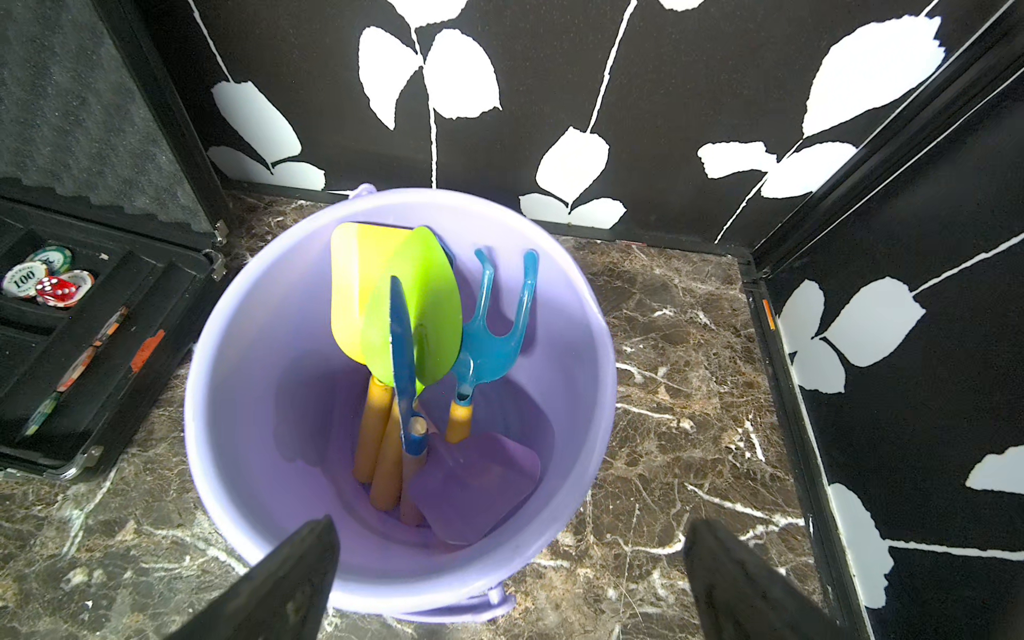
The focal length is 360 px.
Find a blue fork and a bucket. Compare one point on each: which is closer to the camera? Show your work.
Blue fork: at (488, 354), depth ≈ 26.3 cm
Bucket: at (275, 394), depth ≈ 20.9 cm
Compare the depths: 20.9 < 26.3
Closer to the camera: bucket
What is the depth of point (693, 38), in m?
0.308
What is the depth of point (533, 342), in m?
0.272
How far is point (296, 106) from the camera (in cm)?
38.5
